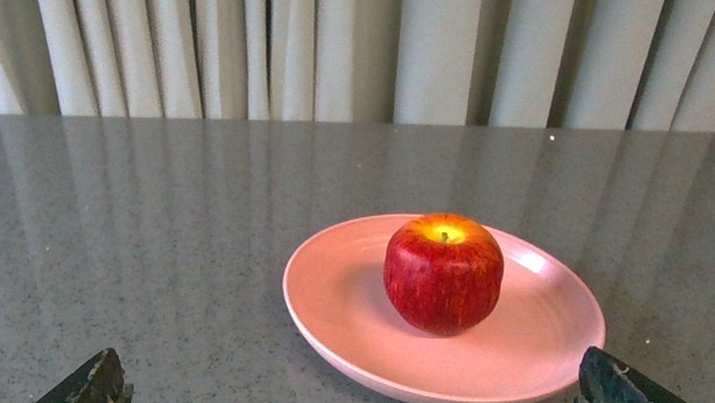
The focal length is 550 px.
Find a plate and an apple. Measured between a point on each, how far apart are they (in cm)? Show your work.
Plate: pixel (334, 317), depth ≈ 34.9 cm
Apple: pixel (444, 272), depth ≈ 30.2 cm
Difference in the image plane ≈ 6.5 cm
Depth difference = 34.9 - 30.2 = 4.7 cm
Total distance = √(difference in the image plane² + depth difference²) = √(6.5² + 4.7²) = 8.0 cm
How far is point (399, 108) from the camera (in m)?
0.74
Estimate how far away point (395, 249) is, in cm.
32.5
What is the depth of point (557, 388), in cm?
26.9
